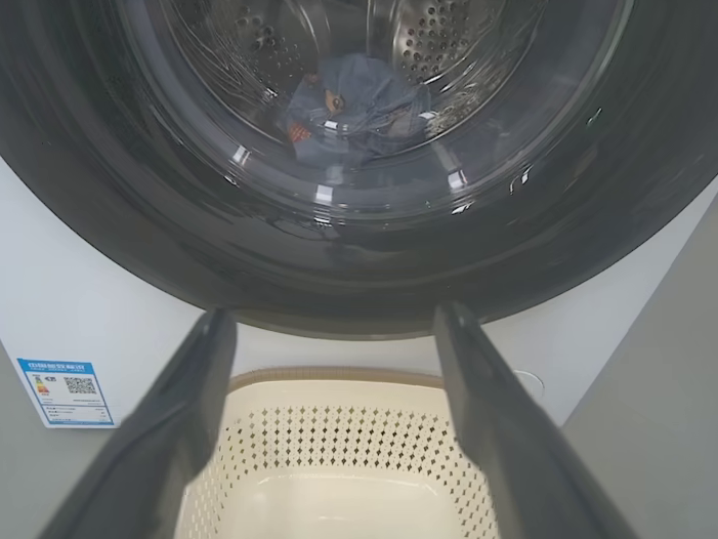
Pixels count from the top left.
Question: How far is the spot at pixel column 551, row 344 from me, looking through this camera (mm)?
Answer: 495 millimeters.

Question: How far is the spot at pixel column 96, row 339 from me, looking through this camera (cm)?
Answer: 43.4 centimeters.

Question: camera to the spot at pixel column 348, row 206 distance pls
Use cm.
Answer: 38.6 centimeters.

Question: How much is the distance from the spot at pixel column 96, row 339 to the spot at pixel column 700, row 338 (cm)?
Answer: 81.1 centimeters.

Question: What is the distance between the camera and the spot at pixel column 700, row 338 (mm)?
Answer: 765 millimeters.

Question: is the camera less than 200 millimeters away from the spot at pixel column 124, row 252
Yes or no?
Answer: No.

